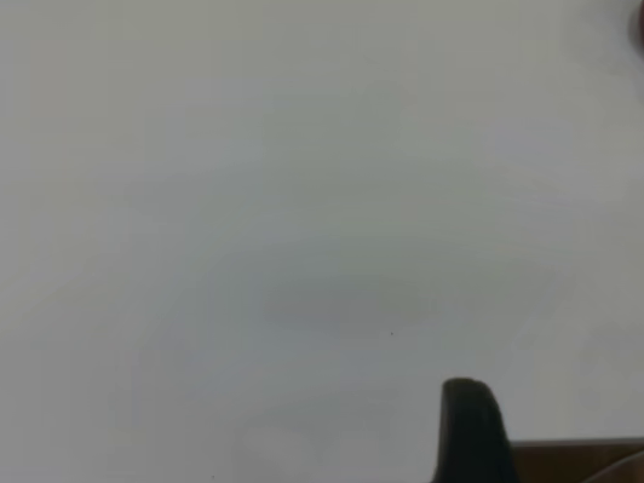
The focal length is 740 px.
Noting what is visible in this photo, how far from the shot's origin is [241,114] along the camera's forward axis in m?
0.562

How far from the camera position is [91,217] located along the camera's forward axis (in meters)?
0.526

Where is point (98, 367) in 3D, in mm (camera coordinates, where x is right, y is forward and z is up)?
(-142, 478, -80)

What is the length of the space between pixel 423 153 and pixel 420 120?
0.094 ft

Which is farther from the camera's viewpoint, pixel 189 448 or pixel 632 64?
pixel 632 64

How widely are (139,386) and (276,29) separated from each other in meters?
0.299

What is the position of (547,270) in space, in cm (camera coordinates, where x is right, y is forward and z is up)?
(15.3, 49.8, -2.0)

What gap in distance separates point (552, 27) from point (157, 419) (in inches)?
16.53

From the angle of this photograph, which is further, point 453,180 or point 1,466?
point 453,180

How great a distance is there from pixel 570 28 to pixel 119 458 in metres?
0.459

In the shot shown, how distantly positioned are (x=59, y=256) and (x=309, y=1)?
28.1 cm

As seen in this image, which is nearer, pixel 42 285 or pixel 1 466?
pixel 1 466

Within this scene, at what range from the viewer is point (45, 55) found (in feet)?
1.941

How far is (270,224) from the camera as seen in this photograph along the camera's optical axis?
520 mm

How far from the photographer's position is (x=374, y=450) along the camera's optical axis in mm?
449

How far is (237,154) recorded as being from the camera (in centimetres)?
54.7

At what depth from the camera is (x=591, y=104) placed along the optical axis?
1.829 ft

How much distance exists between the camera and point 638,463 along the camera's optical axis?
3.957ft

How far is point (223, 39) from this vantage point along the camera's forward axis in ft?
1.949

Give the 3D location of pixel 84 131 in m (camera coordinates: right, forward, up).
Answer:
(-0.175, 0.559, 0.081)

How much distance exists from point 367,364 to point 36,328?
0.216m

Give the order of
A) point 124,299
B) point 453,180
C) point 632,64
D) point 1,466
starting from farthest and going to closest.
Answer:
point 632,64 > point 453,180 > point 124,299 > point 1,466

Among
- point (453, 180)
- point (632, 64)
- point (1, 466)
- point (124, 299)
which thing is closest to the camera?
point (1, 466)
